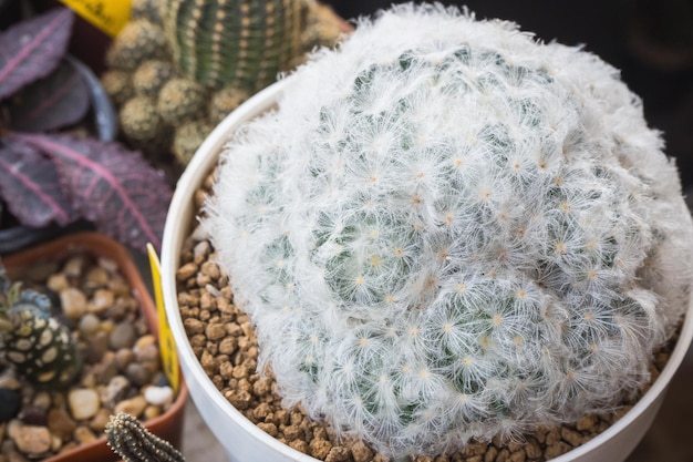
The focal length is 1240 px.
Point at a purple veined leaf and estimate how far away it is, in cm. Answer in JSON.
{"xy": [109, 186], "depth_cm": 36.3}
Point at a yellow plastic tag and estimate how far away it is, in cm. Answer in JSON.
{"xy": [164, 326], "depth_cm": 32.2}
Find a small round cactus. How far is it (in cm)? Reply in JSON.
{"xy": [137, 45], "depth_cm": 39.3}
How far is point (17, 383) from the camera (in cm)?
35.2
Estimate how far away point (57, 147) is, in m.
0.376
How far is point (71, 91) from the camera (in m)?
0.393
